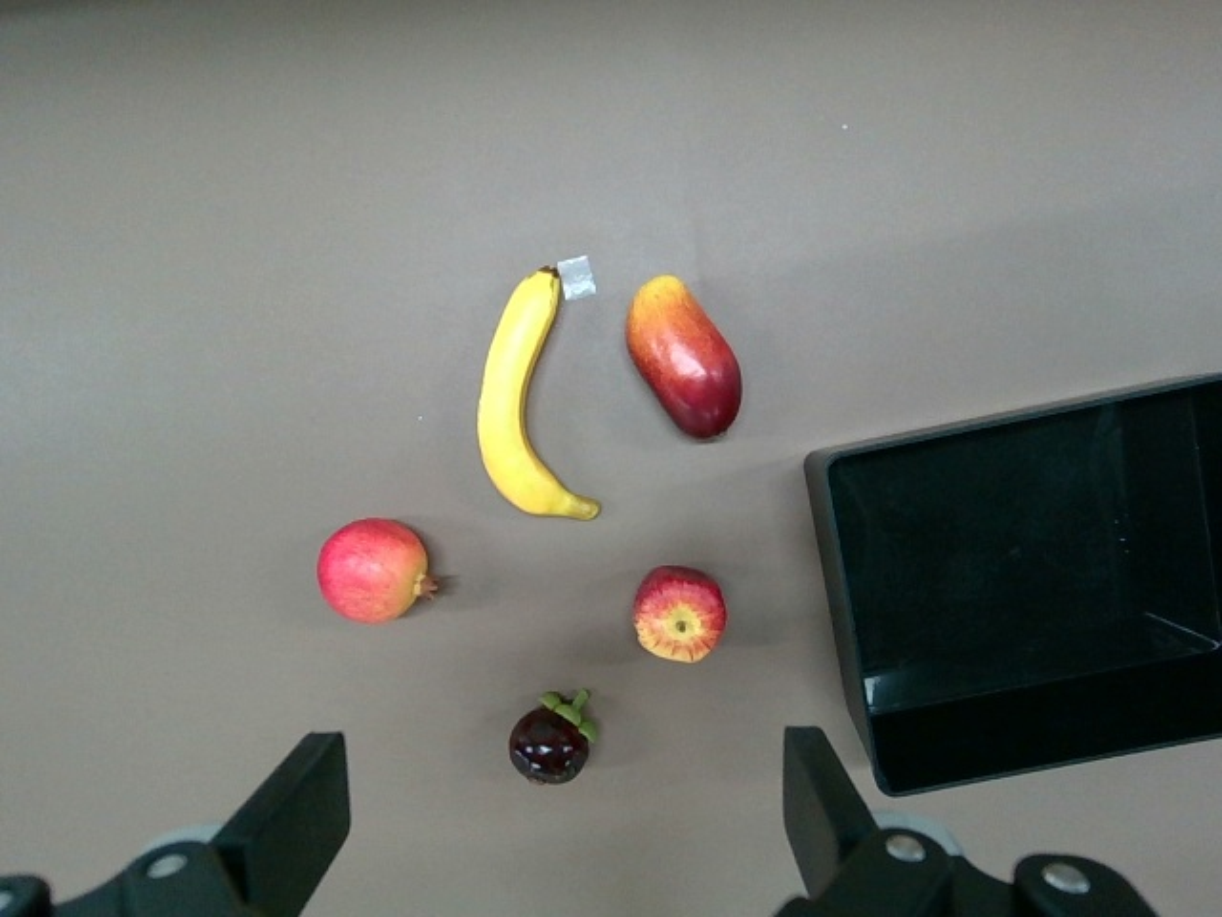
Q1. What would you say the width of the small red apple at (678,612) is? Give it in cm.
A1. 6.5 centimeters

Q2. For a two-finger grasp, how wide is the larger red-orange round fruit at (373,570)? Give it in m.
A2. 0.079 meters

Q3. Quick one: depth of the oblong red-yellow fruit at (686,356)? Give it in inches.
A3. 20.2 inches

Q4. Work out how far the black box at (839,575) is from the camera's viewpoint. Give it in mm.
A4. 487 millimeters

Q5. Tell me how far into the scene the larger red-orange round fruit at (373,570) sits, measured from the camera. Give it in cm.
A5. 52.7 centimeters

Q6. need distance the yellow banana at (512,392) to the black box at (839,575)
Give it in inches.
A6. 10.3 inches

